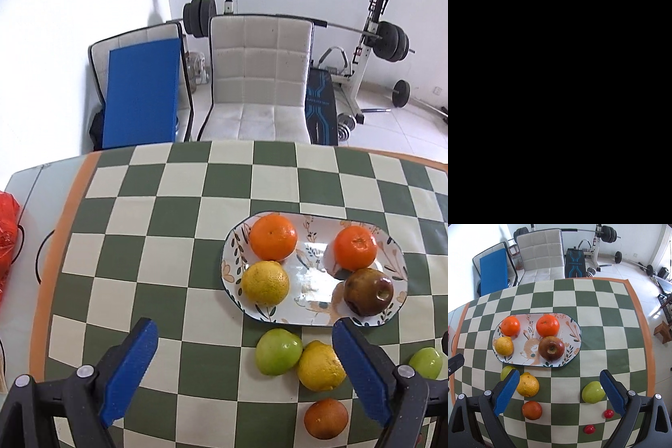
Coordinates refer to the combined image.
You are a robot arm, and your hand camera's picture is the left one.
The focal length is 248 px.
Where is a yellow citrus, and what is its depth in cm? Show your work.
Position in the image: (265, 282)
Edges: (249, 267), (282, 300)
Span in the image = √((282 - 249)² + (300 - 267)²) = 47 px
True span ≈ 5.4 cm
Distance from the camera = focal length × true span / span in the image = 248 × 5.4 / 47 = 28.5 cm
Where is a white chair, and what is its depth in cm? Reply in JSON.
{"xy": [261, 77], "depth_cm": 82.1}
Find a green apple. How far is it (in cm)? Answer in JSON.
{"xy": [278, 351], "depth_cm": 26.2}
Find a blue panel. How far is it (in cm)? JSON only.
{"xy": [140, 94], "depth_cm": 71.6}
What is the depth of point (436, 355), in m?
0.25
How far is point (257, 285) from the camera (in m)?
0.28
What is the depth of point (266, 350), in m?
0.27
